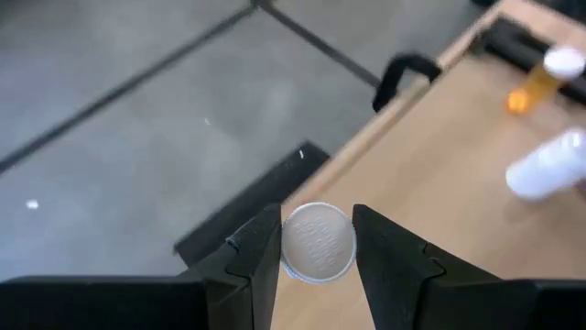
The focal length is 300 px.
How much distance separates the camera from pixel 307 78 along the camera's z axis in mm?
1542

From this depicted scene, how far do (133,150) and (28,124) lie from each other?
1.921 feet

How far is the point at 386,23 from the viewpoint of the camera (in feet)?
5.668

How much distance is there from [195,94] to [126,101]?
348 mm

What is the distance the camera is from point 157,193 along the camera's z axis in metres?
1.266

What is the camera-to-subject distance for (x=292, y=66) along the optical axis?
62.14 inches

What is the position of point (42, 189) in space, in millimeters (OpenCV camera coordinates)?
(-1113, 96, 1292)

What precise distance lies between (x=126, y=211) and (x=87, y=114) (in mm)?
601

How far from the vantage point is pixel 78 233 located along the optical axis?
1.198 meters

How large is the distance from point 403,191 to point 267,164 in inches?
42.98

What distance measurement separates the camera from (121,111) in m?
1.465

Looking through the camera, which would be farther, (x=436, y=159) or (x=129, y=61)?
(x=129, y=61)

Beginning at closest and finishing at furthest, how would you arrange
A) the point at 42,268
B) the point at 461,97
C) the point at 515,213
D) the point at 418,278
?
the point at 418,278 < the point at 515,213 < the point at 461,97 < the point at 42,268

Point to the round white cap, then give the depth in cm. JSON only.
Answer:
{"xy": [319, 240], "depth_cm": 9.5}

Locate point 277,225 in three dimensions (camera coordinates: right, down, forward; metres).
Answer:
(-0.005, 0.017, 0.089)

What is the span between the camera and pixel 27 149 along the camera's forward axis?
1380 millimetres

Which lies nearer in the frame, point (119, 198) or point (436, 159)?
point (436, 159)

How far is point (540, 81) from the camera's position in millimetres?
251
